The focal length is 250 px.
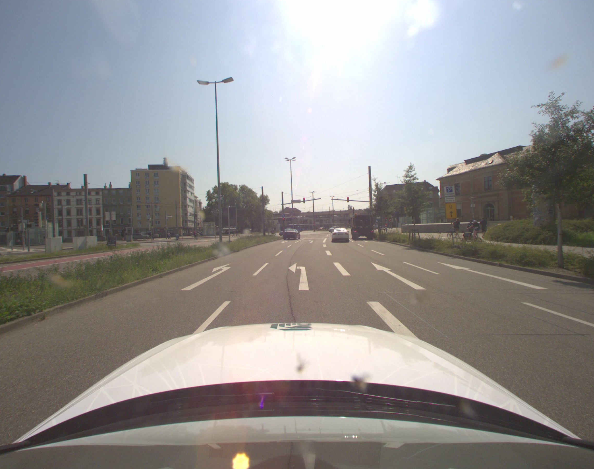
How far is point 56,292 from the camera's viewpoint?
189 inches

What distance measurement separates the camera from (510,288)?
6.41 m

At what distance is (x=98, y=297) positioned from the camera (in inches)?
218

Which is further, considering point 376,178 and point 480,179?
point 480,179

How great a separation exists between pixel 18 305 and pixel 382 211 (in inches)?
1183

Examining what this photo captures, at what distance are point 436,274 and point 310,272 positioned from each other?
4008 mm

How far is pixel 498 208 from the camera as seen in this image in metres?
44.8

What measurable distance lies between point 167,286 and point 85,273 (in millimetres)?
2116

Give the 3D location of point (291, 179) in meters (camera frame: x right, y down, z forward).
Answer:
(-1.11, -10.34, 47.07)

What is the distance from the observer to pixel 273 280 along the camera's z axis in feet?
24.8

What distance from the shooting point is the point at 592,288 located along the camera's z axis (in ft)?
20.6

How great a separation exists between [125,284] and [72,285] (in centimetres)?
142

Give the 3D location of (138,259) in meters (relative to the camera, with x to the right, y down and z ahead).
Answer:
(-6.18, 0.94, 9.57)

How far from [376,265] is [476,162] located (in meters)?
53.5

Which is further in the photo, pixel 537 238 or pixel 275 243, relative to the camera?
pixel 275 243

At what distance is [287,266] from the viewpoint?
33.9 ft

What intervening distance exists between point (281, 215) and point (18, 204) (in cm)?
9320

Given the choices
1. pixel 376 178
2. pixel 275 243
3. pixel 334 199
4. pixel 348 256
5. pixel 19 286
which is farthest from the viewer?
pixel 334 199

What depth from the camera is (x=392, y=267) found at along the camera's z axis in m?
9.86

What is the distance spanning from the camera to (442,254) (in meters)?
14.0

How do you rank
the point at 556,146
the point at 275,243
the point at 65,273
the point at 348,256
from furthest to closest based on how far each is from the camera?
the point at 275,243, the point at 348,256, the point at 556,146, the point at 65,273

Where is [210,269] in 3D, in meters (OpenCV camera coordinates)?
(-3.40, 1.34, 9.75)

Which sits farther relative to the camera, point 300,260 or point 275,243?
point 275,243
